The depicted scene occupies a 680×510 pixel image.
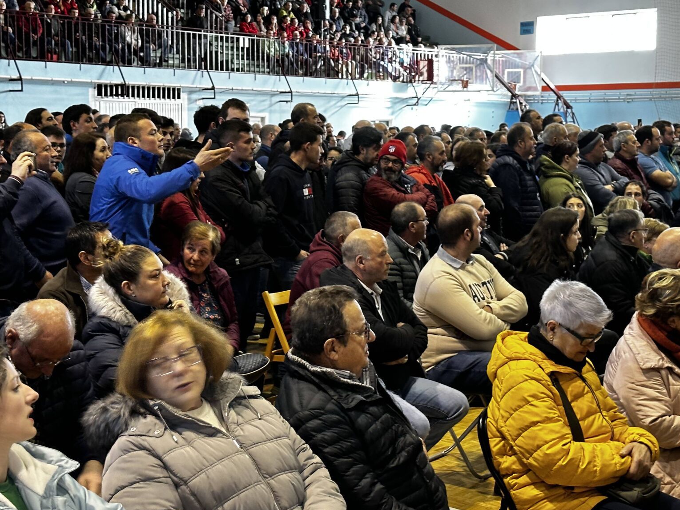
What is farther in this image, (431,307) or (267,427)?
(431,307)

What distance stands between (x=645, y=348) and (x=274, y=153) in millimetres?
4231

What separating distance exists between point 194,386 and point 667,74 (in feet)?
68.6

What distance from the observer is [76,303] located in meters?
3.75

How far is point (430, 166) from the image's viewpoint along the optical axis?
276 inches

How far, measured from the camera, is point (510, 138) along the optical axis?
722 cm

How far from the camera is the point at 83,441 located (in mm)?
2898

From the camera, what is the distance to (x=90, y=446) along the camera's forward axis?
8.28ft

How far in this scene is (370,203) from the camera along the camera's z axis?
6232mm

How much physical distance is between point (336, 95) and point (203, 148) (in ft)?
46.5

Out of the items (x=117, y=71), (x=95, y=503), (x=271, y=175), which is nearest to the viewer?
(x=95, y=503)

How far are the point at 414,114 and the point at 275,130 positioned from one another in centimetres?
1207

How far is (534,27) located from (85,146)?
65.0 ft

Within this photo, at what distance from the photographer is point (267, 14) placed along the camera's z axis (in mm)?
19965

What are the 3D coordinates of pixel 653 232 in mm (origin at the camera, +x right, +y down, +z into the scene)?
(1741, -126, 5022)

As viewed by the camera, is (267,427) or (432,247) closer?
(267,427)

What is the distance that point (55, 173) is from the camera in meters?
5.72

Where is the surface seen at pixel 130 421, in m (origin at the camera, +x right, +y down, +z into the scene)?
(-0.56, 0.44, 2.45)

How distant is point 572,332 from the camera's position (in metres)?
3.14

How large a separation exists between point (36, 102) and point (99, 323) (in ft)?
38.8

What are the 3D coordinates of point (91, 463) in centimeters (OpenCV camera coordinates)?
(-74, 62, 275)

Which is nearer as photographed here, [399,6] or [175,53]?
[175,53]

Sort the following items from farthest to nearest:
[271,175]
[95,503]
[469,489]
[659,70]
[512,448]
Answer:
[659,70] > [271,175] > [469,489] > [512,448] > [95,503]
